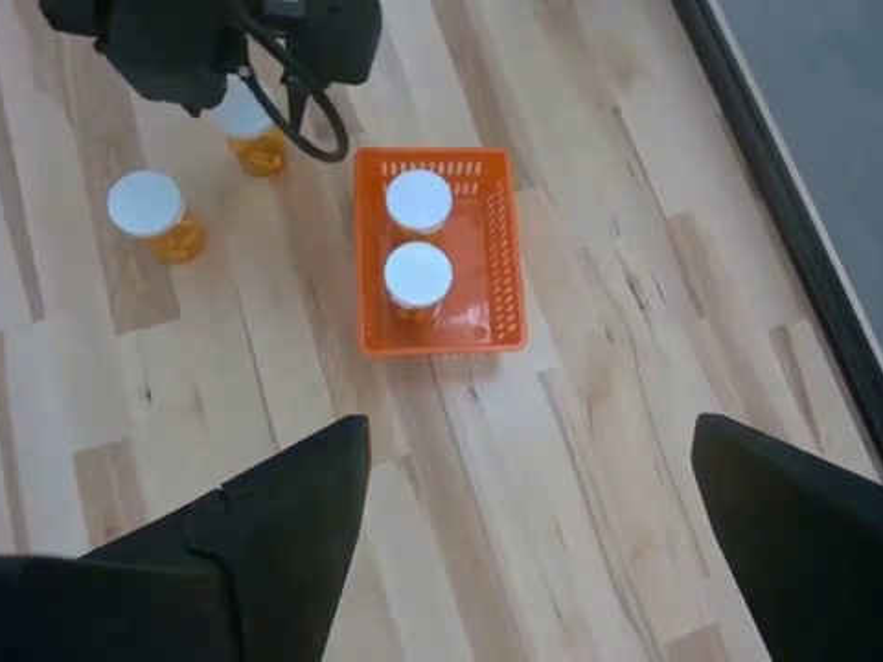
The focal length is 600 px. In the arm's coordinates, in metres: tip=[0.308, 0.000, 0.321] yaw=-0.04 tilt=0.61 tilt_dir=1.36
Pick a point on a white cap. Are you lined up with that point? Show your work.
White cap: pixel (420, 273)
Going straight down, the gripper lands at: (435, 469)
Gap right in the image ≈ -0.016 m
Gap up in the image ≈ 0.126 m
Image right, in the arm's axes = (cos(yaw), sin(yaw)) = (cos(-0.04), sin(-0.04)) = (0.999, -0.040)
Image up, in the arm's axes = (-sin(yaw), cos(yaw)) = (0.040, 0.999)
Move = gap right * image right + gap up * image up = -0.016 * (0.999, -0.040) + 0.126 * (0.040, 0.999) = (-0.011, 0.127) m
New position = tip + move = (0.308, 0.000) + (-0.011, 0.127) = (0.297, 0.127) m
Length of the move = sqrt((-0.011)^2 + 0.127^2) = 0.127 m
Lined up (within 0.02 m)? 0.127 >= 0.02, so no
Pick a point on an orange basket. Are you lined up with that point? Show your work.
Orange basket: pixel (477, 324)
Going straight down, the gripper lands at: (435, 469)
Gap right in the image ≈ 0.030 m
Gap up in the image ≈ 0.110 m
Image right, in the arm's axes = (cos(yaw), sin(yaw)) = (cos(-0.04), sin(-0.04)) = (0.999, -0.040)
Image up, in the arm's axes = (-sin(yaw), cos(yaw)) = (0.040, 0.999)
Move = gap right * image right + gap up * image up = 0.030 * (0.999, -0.040) + 0.110 * (0.040, 0.999) = (0.034, 0.109) m
New position = tip + move = (0.308, 0.000) + (0.034, 0.109) = (0.342, 0.109) m
Length of the move = sqrt(0.034^2 + 0.109^2) = 0.114 m
Lined up (within 0.02 m)? 0.114 >= 0.02, so no
